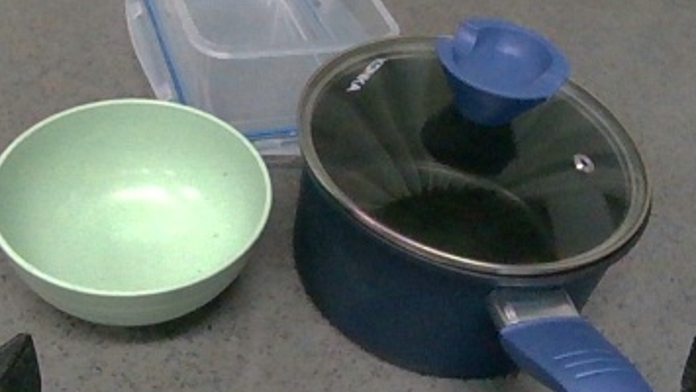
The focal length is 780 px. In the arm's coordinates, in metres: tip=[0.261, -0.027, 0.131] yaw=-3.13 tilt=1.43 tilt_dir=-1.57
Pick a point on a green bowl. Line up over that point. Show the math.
Green bowl: at (128, 206)
Spot straight below the gripper: below the picture
Offset right in the picture: about -0.077 m
Offset up in the picture: about 0.259 m
Picture right, in the arm's axes = (cos(yaw), sin(yaw)) = (cos(-3.13), sin(-3.13)) = (-1.000, -0.012)
Picture up, in the arm's axes = (-sin(yaw), cos(yaw)) = (0.012, -1.000)
Move = offset right * picture right + offset up * picture up = -0.077 * (-1.000, -0.012) + 0.259 * (0.012, -1.000) = (0.080, -0.258) m
Goal = tip + move = (0.261, -0.027) + (0.080, -0.258) = (0.341, -0.285) m
Distance to move = sqrt(0.080^2 + (-0.258)^2) = 0.270 m
Lined up before the move (within 0.02 m)? 0.270 >= 0.02, so no
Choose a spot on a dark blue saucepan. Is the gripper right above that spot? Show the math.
Dark blue saucepan: at (485, 149)
Spot straight below the gripper: below the picture
Offset right in the picture: about 0.098 m
Offset up in the picture: about 0.234 m
Picture right, in the arm's axes = (cos(yaw), sin(yaw)) = (cos(-3.13), sin(-3.13)) = (-1.000, -0.012)
Picture up, in the arm's axes = (-sin(yaw), cos(yaw)) = (0.012, -1.000)
Move = offset right * picture right + offset up * picture up = 0.098 * (-1.000, -0.012) + 0.234 * (0.012, -1.000) = (-0.095, -0.235) m
Goal = tip + move = (0.261, -0.027) + (-0.095, -0.235) = (0.166, -0.262) m
Distance to move = sqrt((-0.095)^2 + (-0.235)^2) = 0.253 m
Lined up (within 0.02 m)? 0.253 >= 0.02, so no
